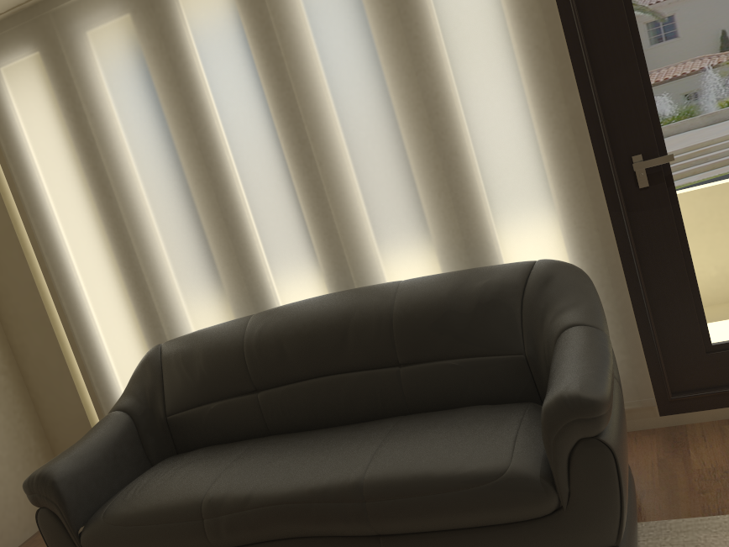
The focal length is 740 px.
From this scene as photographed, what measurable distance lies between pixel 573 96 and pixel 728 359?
1.24 meters

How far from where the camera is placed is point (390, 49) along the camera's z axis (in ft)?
10.1

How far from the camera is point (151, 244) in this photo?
3726 millimetres

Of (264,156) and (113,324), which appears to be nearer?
(264,156)

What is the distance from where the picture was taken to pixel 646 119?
2872 mm

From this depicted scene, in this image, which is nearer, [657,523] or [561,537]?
[561,537]

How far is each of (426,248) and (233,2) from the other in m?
1.37

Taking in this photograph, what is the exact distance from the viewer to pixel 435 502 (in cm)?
236

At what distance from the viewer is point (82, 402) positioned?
4186 millimetres

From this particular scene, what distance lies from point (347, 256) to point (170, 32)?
1.30 meters

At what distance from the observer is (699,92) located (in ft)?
9.24

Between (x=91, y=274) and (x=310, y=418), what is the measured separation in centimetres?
154

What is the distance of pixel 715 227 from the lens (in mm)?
2925

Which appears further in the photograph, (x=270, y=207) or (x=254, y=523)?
(x=270, y=207)

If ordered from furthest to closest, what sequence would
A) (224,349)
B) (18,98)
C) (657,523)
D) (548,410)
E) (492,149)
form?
1. (18,98)
2. (224,349)
3. (492,149)
4. (657,523)
5. (548,410)

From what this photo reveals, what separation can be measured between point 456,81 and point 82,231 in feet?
6.81

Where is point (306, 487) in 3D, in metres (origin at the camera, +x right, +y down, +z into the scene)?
(-0.20, 0.74, 2.57)

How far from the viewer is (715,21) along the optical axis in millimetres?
2739

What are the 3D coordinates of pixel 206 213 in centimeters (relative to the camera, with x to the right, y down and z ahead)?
(-76, -29, 358)

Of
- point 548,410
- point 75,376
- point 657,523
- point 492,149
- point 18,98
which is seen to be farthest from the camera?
point 75,376

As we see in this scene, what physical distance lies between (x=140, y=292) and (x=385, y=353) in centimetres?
151

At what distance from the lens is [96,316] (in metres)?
3.96

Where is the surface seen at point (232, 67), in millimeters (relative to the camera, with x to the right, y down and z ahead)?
(-592, -921, 3335)
